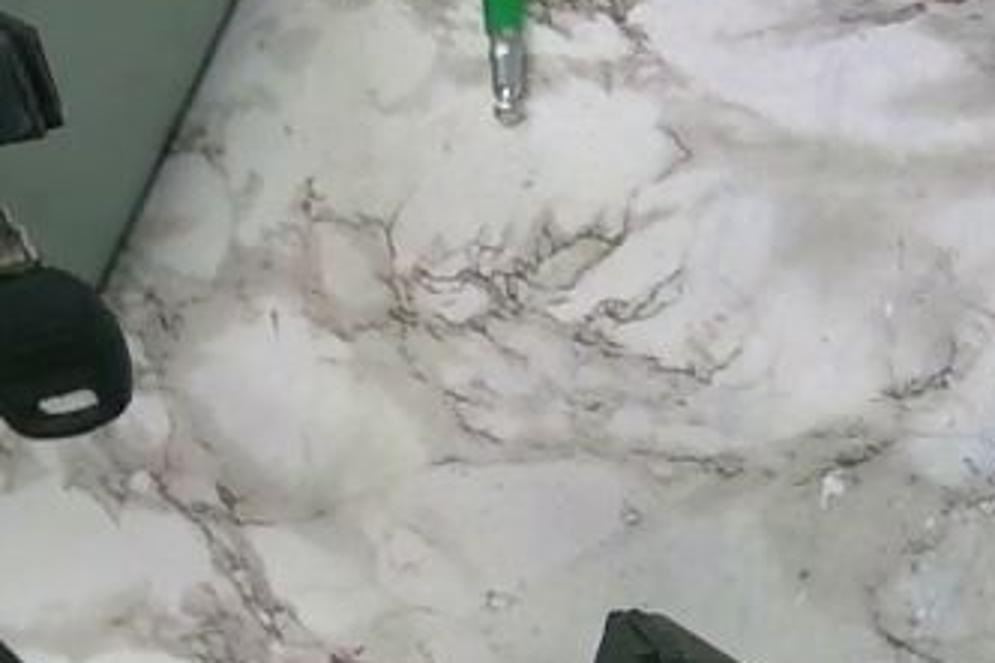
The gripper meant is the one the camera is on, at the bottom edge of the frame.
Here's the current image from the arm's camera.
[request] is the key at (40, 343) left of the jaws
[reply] Yes.
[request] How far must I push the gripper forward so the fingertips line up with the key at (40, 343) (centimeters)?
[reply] 5.8cm.
